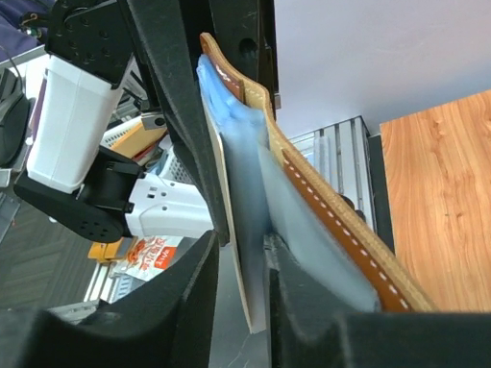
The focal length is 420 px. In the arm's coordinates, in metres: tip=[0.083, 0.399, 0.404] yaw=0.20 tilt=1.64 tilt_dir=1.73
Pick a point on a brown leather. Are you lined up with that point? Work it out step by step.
Brown leather: at (354, 230)
Spot straight below the gripper: (242, 241)
Gap right in the image ≈ 0.043 m
Gap up in the image ≈ -0.024 m, after correcting for the viewing angle (in raw pixels, the point is above the landing spot)
Image right, in the arm's axes = (cos(yaw), sin(yaw)) = (cos(0.20), sin(0.20)) = (0.980, 0.199)
Image up, in the arm's axes = (-sin(yaw), cos(yaw)) = (-0.199, 0.980)
Move = gap right × image right + gap up × image up = 0.043 × (0.980, 0.199) + (-0.024) × (-0.199, 0.980) = (0.047, -0.015) m
Goal = tip + move = (0.083, 0.399) + (0.047, -0.015) = (0.130, 0.384) m
Length of the move = √(0.047² + (-0.015)²) = 0.049 m
Lined up (within 0.02 m)? 0.049 ≥ 0.02, so no
